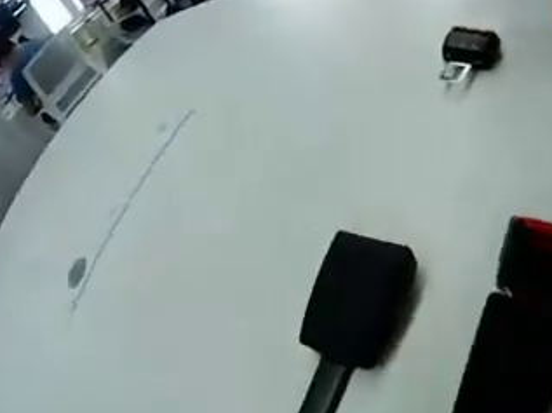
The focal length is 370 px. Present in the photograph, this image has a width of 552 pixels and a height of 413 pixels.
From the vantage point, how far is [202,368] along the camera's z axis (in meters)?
0.257

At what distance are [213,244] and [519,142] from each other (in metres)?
0.268

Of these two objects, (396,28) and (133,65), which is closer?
(396,28)

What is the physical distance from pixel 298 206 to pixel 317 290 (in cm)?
9.8

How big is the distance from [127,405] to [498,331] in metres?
0.296

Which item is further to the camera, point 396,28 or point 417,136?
point 396,28

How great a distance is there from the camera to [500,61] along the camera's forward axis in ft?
0.974

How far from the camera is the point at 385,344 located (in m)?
0.202

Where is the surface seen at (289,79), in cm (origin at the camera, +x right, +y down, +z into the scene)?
(1.1, -15.1, 42.2)

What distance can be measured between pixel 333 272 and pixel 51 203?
59.9cm

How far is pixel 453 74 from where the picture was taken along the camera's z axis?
308 millimetres

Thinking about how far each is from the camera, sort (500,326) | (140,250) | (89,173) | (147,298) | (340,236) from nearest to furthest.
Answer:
(500,326) → (340,236) → (147,298) → (140,250) → (89,173)

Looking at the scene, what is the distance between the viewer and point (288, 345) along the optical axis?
0.236 meters

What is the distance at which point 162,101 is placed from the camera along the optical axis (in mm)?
564

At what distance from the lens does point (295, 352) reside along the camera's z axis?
230 millimetres

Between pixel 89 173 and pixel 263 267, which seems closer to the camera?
pixel 263 267

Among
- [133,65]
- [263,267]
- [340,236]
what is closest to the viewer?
[340,236]

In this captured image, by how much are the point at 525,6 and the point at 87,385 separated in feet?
2.156

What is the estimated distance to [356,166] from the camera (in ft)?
0.970

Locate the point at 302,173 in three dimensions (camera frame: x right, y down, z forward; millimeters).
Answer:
(22, -29, 319)

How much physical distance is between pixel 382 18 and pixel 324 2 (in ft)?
0.474

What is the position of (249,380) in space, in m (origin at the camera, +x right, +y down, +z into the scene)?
(-0.022, 0.117, 0.234)

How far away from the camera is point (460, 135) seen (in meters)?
0.267
